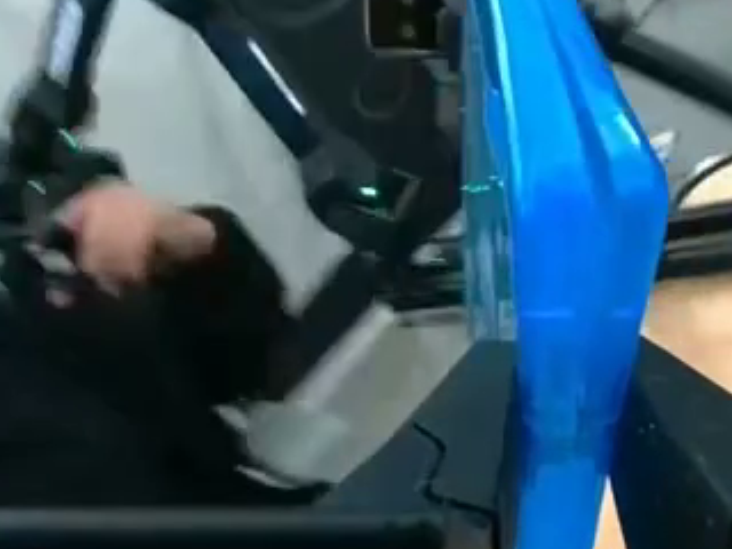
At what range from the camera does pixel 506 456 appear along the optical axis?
2.88 inches

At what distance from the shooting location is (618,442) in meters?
0.089

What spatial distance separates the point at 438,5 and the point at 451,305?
0.380 meters

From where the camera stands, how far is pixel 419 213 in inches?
27.62

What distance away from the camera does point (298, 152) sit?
0.701m

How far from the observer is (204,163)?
97.78 inches

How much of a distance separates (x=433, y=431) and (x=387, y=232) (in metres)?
0.628

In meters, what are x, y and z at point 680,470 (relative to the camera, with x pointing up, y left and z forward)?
(-0.019, -0.030, 0.069)

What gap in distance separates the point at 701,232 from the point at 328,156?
1.097 ft

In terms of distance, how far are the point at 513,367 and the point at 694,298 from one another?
48.2 centimetres

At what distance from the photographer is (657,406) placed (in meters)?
0.077

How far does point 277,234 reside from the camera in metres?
2.588

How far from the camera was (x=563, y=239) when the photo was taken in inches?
3.14

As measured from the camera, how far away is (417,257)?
729 mm

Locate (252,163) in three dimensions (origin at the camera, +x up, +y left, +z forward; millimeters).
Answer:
(372, 365, 2554)

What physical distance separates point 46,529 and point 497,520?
36 mm

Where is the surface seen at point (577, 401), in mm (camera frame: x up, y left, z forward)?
(-15, -25, 86)
